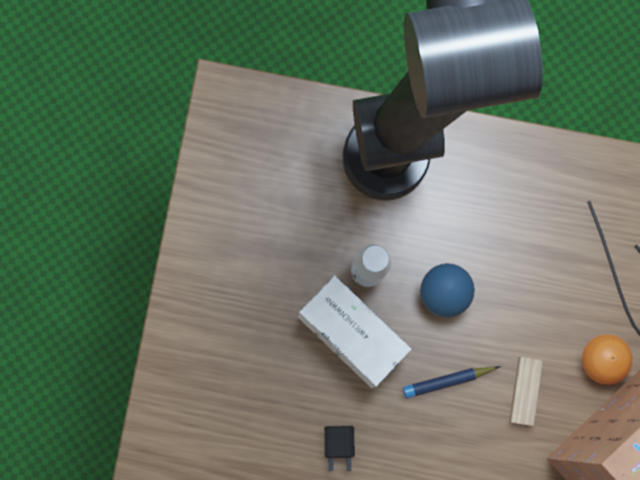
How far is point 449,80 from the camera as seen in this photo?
1088 mm

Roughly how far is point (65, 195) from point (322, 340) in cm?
91.3

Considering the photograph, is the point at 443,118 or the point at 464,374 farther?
the point at 464,374

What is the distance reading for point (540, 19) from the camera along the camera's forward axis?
8.643ft

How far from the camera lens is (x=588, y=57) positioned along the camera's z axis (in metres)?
2.628

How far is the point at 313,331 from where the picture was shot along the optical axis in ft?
5.879

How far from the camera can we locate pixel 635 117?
2617mm

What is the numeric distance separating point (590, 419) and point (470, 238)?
267mm

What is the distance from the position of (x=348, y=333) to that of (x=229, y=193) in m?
0.244

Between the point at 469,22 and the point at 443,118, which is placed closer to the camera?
the point at 469,22

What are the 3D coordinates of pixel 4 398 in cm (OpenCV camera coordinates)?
(-54.5, 27.4, 251.3)

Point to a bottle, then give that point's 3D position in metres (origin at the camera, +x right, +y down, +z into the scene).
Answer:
(371,265), at (0.060, 0.030, 1.690)

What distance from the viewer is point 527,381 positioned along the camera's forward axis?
70.32 inches

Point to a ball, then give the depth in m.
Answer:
[447,290], 1.748 m

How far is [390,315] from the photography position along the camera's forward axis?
1809 mm

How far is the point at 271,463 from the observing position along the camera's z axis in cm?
178.0

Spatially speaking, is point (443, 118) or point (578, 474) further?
point (578, 474)

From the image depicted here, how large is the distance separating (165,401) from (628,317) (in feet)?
1.919

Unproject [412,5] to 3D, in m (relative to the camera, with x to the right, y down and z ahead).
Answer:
(0.167, -0.424, 2.629)
